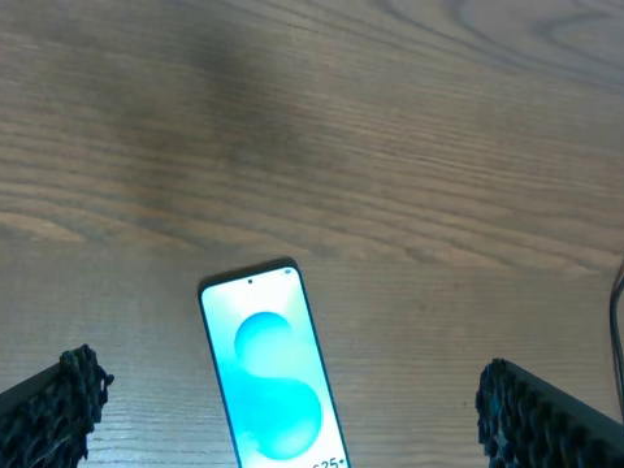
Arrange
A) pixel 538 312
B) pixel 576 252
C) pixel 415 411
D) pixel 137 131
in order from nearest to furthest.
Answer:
pixel 137 131
pixel 415 411
pixel 538 312
pixel 576 252

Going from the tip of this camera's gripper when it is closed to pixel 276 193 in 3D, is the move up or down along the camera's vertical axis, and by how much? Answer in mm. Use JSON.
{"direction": "up", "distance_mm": 65}

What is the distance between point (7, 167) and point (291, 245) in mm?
201

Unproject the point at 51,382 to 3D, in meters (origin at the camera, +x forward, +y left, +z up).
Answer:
(0.081, 0.052, -0.030)

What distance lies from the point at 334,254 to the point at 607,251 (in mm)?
283

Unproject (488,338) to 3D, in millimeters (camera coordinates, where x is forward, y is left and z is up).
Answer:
(362, -148, -88)

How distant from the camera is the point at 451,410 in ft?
1.119

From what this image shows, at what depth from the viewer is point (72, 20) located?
29.6cm

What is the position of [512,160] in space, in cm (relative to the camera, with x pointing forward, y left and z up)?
(40.2, -18.6, 6.8)

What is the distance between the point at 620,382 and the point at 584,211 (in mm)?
161

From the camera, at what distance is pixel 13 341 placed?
0.254 metres

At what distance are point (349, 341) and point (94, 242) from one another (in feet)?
0.644

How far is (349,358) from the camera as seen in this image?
0.321m

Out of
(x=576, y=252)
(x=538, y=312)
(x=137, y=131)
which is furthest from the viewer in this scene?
(x=576, y=252)

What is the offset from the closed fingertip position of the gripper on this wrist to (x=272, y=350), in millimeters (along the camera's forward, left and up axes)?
(201, 22, -48)

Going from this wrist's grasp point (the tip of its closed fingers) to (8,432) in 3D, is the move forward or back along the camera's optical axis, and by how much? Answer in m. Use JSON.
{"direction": "back", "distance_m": 0.027}

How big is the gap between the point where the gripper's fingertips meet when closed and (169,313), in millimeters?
213

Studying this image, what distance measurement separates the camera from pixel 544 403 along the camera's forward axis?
7.9cm

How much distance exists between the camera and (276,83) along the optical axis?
1.111ft

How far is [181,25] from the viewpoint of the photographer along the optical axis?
0.322 metres

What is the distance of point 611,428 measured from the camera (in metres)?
0.067

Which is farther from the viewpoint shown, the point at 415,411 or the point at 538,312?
the point at 538,312

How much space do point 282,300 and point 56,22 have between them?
0.847 ft

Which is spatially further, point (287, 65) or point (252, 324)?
point (287, 65)

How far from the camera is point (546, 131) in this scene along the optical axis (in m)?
0.421

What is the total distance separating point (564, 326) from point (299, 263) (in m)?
0.254

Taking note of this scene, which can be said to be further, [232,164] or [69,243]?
[232,164]
